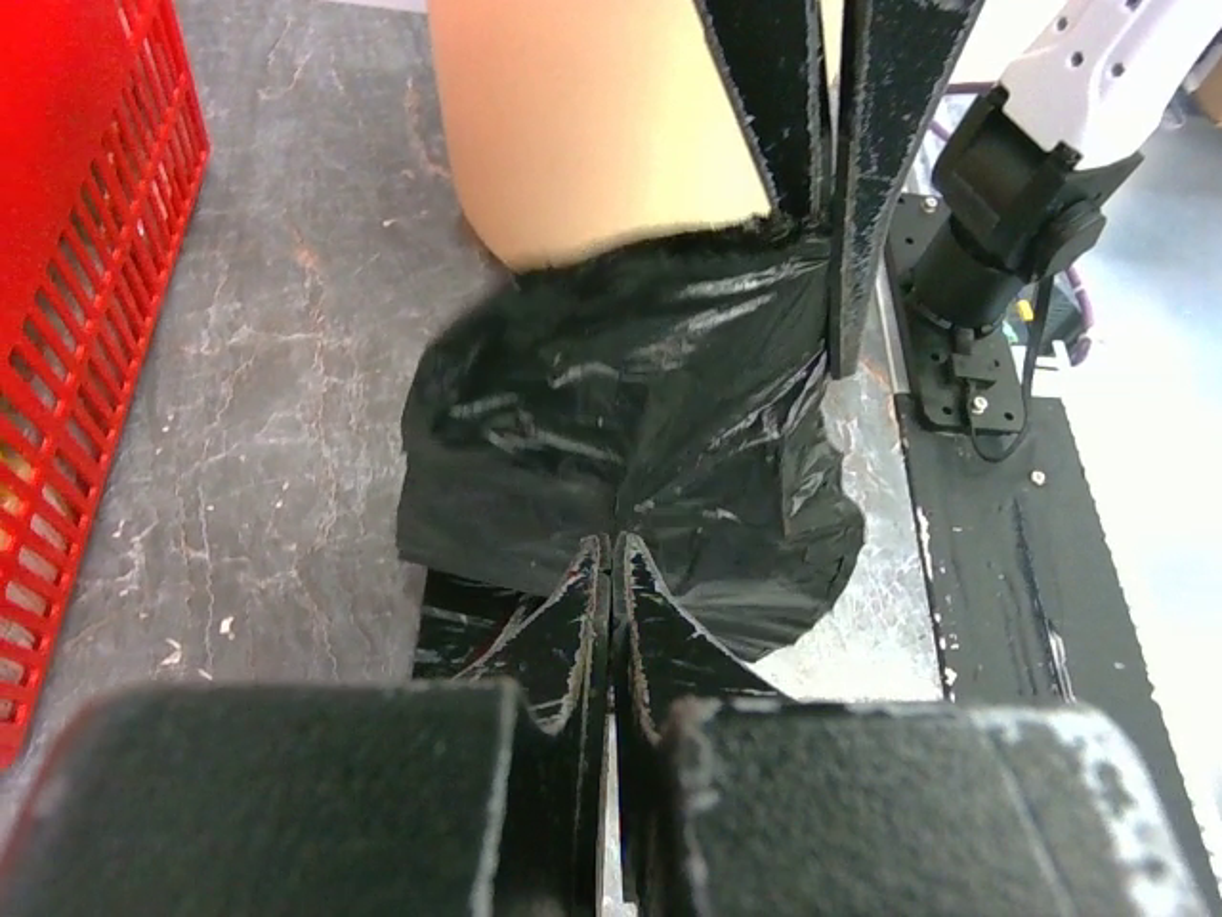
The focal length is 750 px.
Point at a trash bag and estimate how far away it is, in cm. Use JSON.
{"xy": [631, 390], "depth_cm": 14.0}
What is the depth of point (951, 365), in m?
0.461
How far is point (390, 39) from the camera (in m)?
0.571
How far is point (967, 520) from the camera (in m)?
0.425
